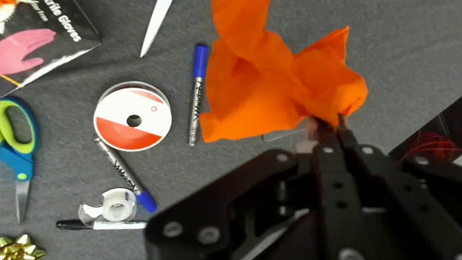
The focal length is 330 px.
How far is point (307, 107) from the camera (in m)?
0.156
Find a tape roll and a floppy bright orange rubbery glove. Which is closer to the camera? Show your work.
Tape roll: at (132, 112), depth ≈ 44.2 cm
Floppy bright orange rubbery glove: at (273, 87), depth ≈ 16.1 cm
Compare the depths: 16.1 < 44.2
Closer: floppy bright orange rubbery glove
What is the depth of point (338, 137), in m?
0.141
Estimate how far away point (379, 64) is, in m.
0.577
